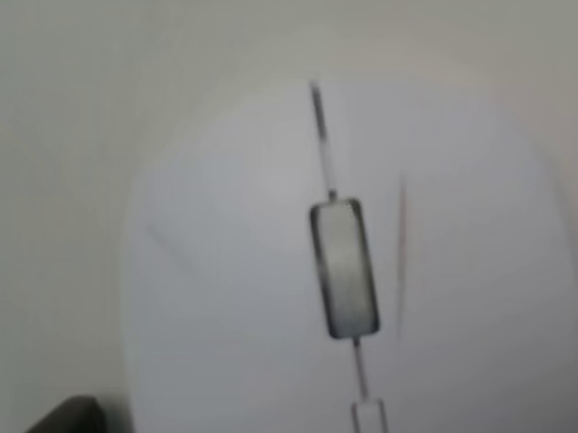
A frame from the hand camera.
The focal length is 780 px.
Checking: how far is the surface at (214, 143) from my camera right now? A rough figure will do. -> 0.10 m
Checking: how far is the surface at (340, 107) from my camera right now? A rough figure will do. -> 0.10 m
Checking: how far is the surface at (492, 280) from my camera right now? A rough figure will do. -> 0.10 m
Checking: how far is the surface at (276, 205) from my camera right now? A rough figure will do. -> 0.10 m
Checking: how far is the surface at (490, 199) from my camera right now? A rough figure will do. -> 0.10 m
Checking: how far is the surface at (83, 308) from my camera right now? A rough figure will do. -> 0.12 m
